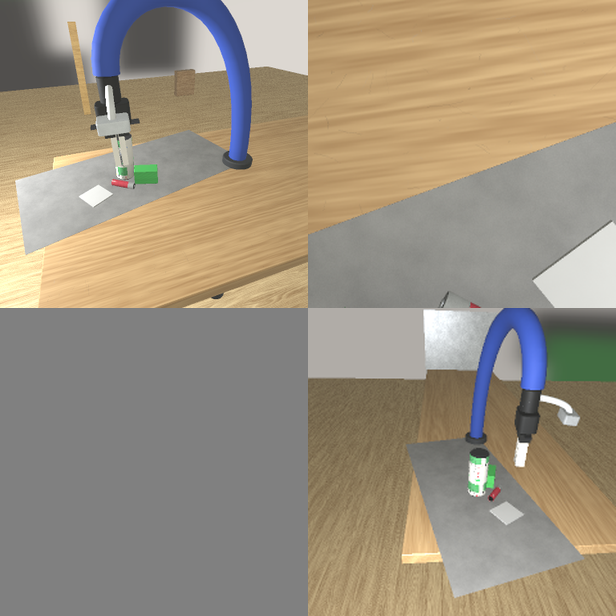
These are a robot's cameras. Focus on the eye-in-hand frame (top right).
the spot at column 563, row 191 ↔ the tile at column 602, row 288 distance ... 7 centimetres
range to the tile at column 602, row 288 ... 24 centimetres
distance from camera to the spot at column 597, row 104 ... 23 centimetres
the spot at column 597, row 104 → the spot at column 346, row 237 length ... 18 centimetres
